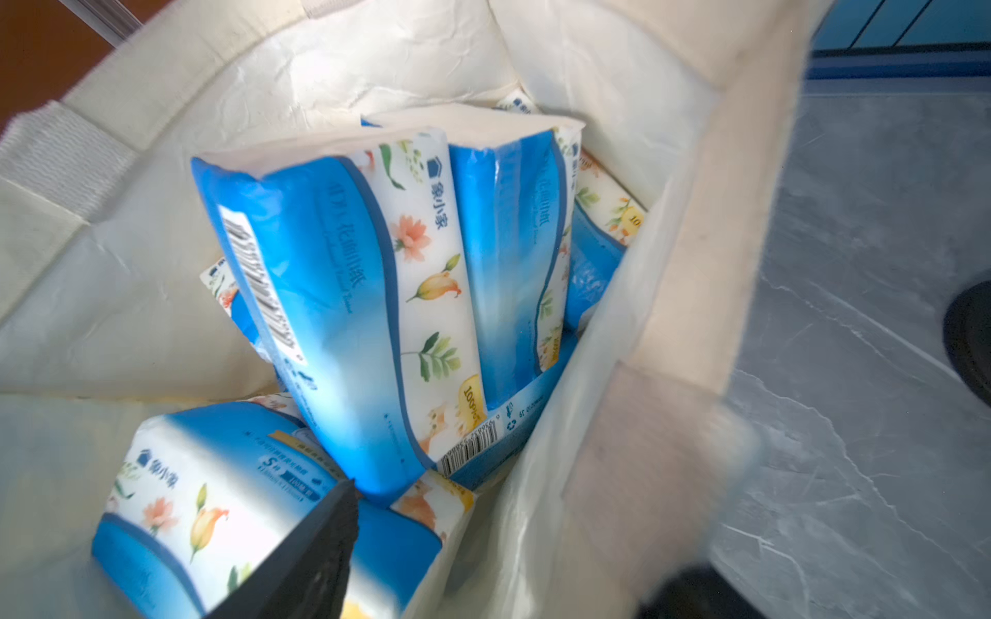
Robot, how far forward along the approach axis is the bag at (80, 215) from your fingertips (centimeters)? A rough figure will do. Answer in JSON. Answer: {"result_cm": 8}
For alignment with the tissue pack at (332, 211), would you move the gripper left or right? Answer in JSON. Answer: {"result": "left"}
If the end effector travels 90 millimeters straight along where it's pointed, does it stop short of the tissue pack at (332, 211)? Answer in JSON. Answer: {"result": false}
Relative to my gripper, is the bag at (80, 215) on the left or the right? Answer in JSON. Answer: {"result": "left"}
